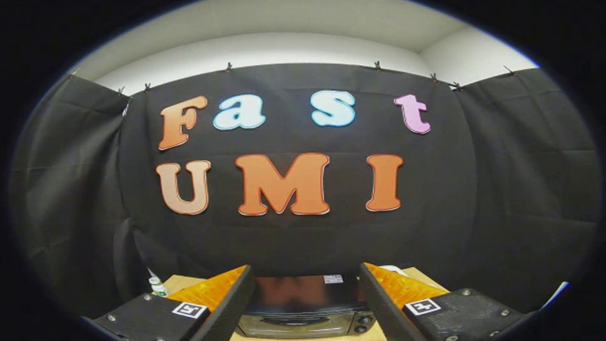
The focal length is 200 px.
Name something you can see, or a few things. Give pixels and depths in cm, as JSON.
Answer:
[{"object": "toaster oven", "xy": [303, 315], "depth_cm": 34.8}]

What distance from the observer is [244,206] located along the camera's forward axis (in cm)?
82.3

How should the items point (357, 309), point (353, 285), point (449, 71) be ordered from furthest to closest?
1. point (449, 71)
2. point (353, 285)
3. point (357, 309)

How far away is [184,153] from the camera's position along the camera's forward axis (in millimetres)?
860

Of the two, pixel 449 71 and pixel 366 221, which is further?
pixel 449 71

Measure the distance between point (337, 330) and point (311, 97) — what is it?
1.001 meters

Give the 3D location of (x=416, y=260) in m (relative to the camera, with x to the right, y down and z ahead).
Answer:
(0.548, 0.475, 0.781)

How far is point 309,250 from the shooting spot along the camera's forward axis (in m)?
0.798

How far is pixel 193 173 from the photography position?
846 millimetres

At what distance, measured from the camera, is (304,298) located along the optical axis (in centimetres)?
42.2

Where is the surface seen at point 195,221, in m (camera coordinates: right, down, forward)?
(-0.502, 0.255, 0.827)

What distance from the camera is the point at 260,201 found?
0.823 metres

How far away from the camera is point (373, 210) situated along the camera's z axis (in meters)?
0.812

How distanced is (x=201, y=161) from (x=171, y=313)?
0.900 meters

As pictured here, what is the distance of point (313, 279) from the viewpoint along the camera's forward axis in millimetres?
531

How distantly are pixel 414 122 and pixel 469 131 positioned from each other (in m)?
0.408

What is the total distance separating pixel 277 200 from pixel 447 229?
842 mm

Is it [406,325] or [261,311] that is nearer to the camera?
[406,325]
